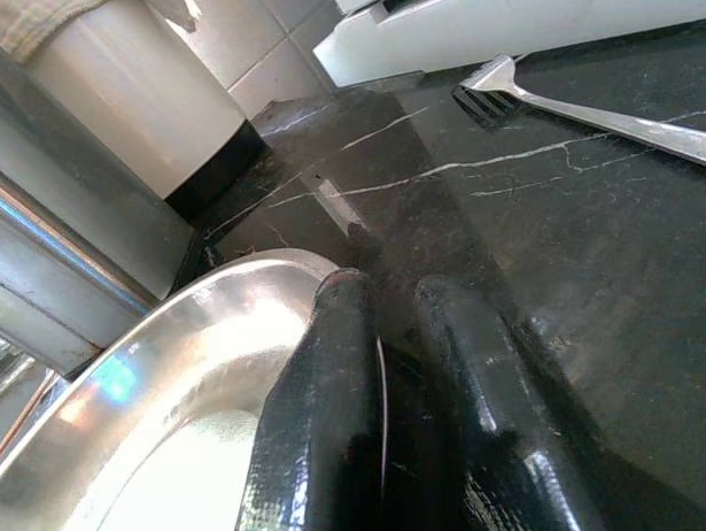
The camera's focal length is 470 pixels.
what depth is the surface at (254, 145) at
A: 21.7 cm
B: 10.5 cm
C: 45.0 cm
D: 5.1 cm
C
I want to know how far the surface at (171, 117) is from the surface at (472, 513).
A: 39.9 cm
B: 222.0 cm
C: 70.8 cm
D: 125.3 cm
A
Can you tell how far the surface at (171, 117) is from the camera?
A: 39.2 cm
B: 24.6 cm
A
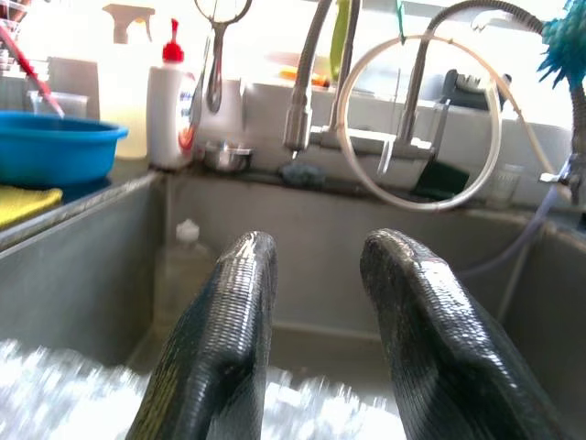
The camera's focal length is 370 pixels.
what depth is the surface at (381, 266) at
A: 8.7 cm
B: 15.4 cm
A
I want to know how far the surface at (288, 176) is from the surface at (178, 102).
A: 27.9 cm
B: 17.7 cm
B
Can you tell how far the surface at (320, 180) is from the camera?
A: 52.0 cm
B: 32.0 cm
A
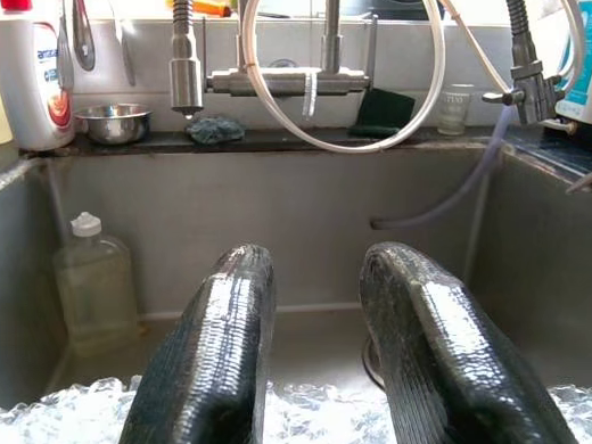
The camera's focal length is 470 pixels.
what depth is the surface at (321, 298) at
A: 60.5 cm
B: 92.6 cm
A
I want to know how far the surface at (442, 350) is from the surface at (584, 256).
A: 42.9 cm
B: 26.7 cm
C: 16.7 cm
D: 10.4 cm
A
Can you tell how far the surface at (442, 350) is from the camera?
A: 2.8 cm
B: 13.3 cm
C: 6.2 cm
C
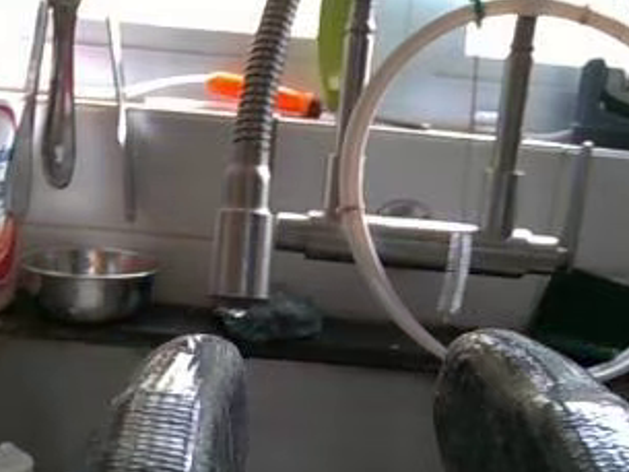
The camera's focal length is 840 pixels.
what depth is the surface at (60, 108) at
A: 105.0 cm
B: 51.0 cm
B
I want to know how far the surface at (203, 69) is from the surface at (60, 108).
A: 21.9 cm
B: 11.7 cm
B
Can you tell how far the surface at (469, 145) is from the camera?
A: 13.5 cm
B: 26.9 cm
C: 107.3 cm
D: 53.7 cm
D
